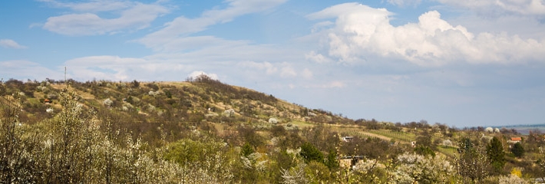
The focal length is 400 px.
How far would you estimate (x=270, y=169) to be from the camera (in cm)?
4800

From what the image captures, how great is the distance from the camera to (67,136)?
15.2 metres

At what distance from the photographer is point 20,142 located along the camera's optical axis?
771 inches

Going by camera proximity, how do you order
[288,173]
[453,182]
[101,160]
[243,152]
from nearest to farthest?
[101,160] → [453,182] → [288,173] → [243,152]

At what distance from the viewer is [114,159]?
1836cm

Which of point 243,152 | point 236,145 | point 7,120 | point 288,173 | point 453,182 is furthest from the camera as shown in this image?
point 236,145

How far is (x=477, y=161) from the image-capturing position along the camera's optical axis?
65.3 ft

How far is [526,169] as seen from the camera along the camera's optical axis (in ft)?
238

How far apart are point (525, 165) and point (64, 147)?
287ft

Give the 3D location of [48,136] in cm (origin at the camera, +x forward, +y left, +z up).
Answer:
(2953, 1635, -328)

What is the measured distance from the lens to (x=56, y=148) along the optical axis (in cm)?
1750

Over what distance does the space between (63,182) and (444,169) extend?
35.8 meters

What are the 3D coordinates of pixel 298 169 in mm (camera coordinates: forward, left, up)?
(42969, -2734, -8282)

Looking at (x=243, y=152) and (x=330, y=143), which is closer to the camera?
(x=243, y=152)

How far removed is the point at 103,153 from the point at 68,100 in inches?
280

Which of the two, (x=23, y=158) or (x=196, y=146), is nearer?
(x=23, y=158)

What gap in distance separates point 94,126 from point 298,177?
26.0 metres

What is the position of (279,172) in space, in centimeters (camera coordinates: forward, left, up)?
(4569, -74, -907)

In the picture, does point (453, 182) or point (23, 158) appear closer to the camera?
point (23, 158)

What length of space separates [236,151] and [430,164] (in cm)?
2639

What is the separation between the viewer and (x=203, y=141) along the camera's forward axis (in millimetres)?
56656

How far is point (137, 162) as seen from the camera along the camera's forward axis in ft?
57.3

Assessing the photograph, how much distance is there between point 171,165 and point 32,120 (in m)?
43.6
